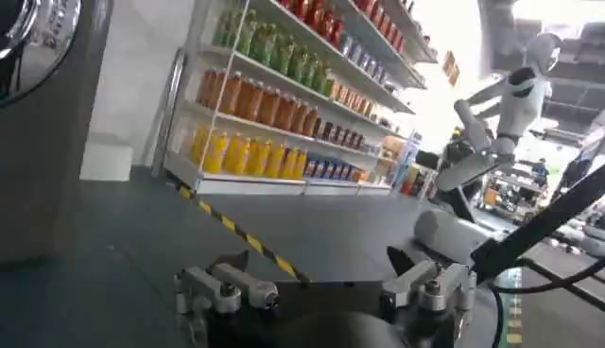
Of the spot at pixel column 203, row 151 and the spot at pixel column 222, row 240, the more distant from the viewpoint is the spot at pixel column 203, row 151.
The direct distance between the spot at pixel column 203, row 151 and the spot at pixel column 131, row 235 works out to 0.84 metres.
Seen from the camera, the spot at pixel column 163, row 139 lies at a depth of 1.80 metres.
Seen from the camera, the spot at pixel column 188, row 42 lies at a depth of 1.76 metres.
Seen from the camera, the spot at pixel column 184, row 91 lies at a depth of 1.79 metres.
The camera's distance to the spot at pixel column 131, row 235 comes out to 0.99 metres.
